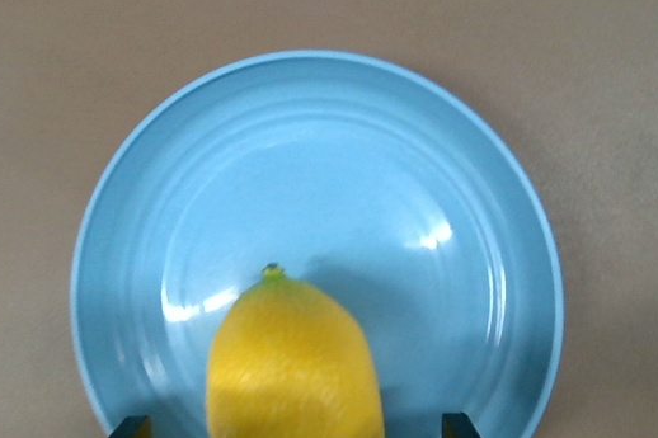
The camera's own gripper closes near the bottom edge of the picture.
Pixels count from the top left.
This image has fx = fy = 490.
Operator: Starting from the current fingertip position, how should the arm move in the gripper frame to reach the lemon at pixel [295, 401]? Reply in plain English.
Robot: Estimate: 0 mm to the left, 12 mm up and 12 mm back.
Operator: Which way is the plate at pixel [479, 165] from the fingertips, left or right, and how far? Tell me briefly.
Robot: It's 68 mm to the right.
